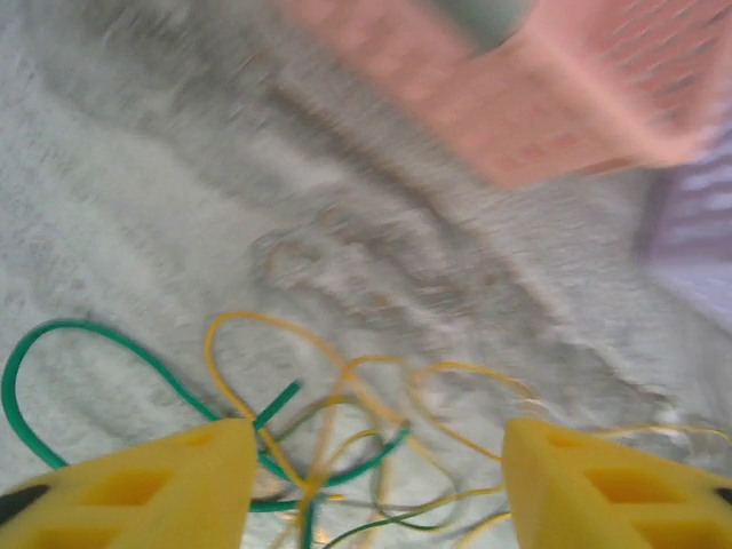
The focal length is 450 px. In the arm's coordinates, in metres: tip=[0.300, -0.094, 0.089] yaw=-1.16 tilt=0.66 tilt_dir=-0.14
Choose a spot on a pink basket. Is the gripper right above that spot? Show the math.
Pink basket: pixel (601, 85)
Where the gripper would land: (299, 391)
Error right in the image: about 0.057 m
Error up in the image: about 0.084 m
Image right, in the arm's axes = (cos(yaw), sin(yaw)) = (cos(-1.16), sin(-1.16)) = (0.399, -0.917)
Image up, in the arm's axes = (-sin(yaw), cos(yaw)) = (0.917, 0.399)
Move = error right * image right + error up * image up = 0.057 * (0.399, -0.917) + 0.084 * (0.917, 0.399) = (0.100, -0.019) m
Target = tip + move = (0.300, -0.094) + (0.100, -0.019) = (0.400, -0.113) m
Distance to move = sqrt(0.100^2 + (-0.019)^2) = 0.102 m
Lined up (within 0.02 m)? 0.102 >= 0.02, so no
